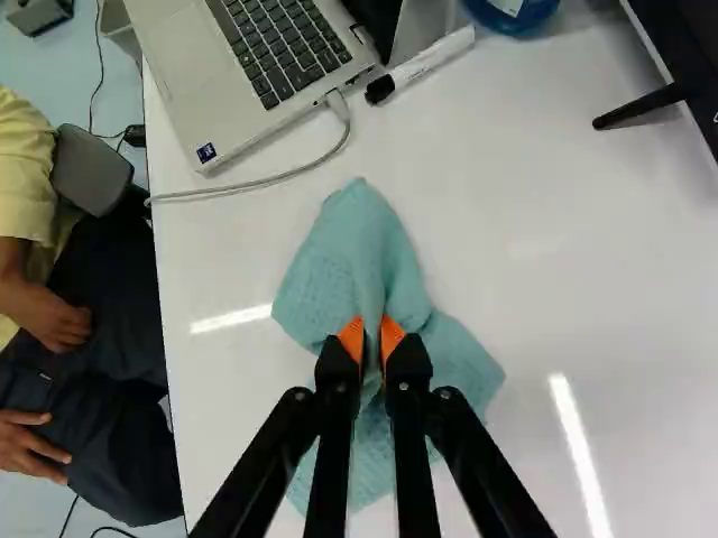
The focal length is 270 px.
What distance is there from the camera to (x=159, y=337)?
0.44m

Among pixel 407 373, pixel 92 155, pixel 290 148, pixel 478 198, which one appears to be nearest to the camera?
pixel 407 373

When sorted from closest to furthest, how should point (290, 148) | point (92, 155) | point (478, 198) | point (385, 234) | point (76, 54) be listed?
point (385, 234) → point (478, 198) → point (290, 148) → point (92, 155) → point (76, 54)

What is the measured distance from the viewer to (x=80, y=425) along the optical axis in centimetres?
44.8

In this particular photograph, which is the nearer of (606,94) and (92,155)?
(606,94)

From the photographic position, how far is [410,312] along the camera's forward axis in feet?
0.66

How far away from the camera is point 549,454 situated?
0.649 feet

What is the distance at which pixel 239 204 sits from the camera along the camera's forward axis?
0.864ft

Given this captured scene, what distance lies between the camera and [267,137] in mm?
273

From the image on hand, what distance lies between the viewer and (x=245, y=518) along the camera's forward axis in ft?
0.27

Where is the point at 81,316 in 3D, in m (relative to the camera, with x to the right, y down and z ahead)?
(-0.452, 0.059, 0.410)

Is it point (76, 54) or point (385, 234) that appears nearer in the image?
point (385, 234)

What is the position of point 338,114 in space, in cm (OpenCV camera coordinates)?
(-3.1, -16.2, 26.3)

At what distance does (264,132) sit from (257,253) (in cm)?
12.2

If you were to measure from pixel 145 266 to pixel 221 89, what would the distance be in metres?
0.36

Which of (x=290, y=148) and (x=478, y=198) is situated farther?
(x=290, y=148)

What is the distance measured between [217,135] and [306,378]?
25.5cm

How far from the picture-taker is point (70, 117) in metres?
1.38

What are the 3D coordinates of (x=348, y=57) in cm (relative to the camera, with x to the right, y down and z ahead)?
(-2.1, -22.0, 26.4)

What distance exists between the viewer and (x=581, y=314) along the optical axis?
21.2cm

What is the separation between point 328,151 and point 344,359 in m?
0.21

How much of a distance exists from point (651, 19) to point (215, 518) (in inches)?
16.04

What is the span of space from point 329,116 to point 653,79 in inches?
12.17
